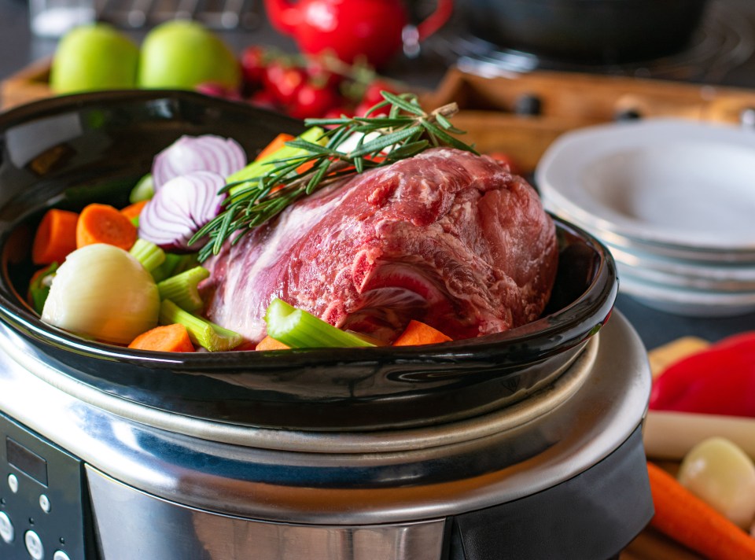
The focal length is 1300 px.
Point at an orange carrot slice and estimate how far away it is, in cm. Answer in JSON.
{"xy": [164, 339], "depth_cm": 66.0}
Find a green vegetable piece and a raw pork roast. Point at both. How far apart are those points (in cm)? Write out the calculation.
Green vegetable piece: at (306, 329), depth ≈ 61.4 cm
Raw pork roast: at (398, 252), depth ≈ 62.5 cm
Difference in the image plane ≈ 5.7 cm
Depth difference = 62.5 − 61.4 = 1.1 cm
Straight-line distance = √(difference in the image plane² + depth difference²) = √(5.7² + 1.1²) = 5.8 cm
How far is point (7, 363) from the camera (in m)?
0.671
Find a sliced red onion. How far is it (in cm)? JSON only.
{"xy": [197, 157], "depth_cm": 80.0}
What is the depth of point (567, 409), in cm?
65.1
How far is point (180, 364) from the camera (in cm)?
58.1
